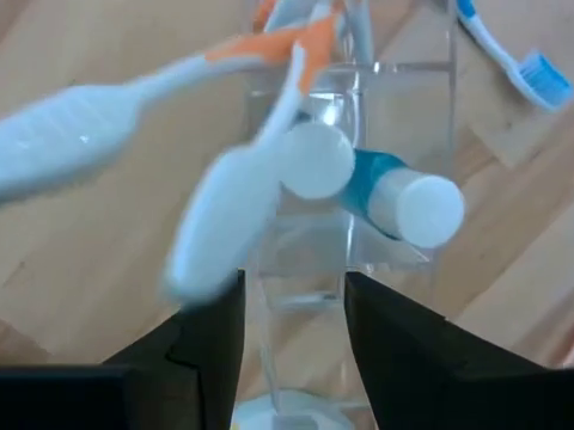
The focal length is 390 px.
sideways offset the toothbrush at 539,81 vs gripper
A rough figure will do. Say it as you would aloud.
right thirteen centimetres
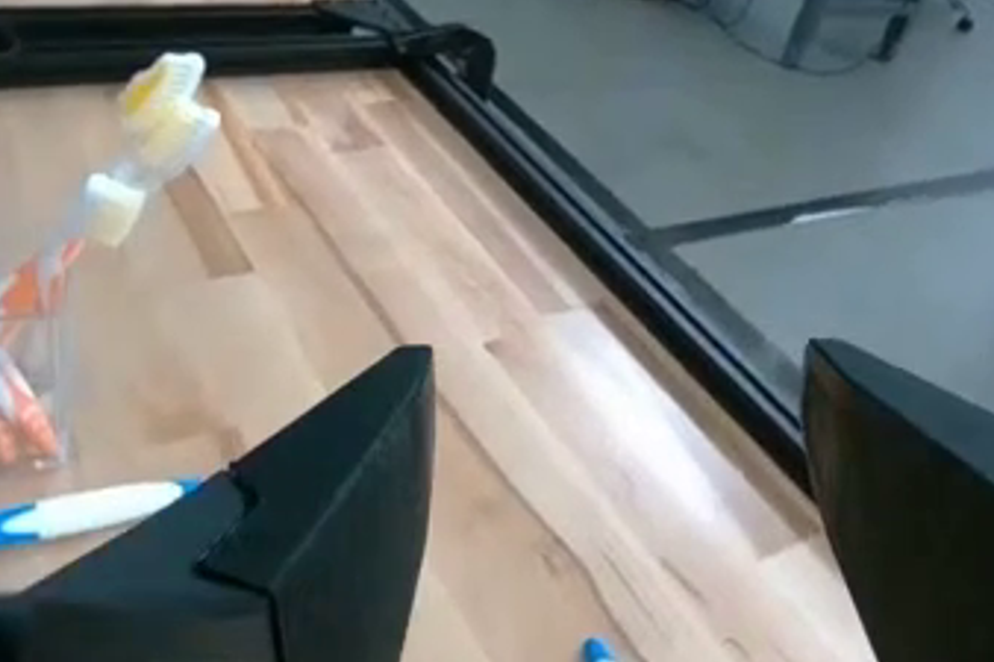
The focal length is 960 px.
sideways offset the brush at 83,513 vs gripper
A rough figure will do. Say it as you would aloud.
left eighteen centimetres
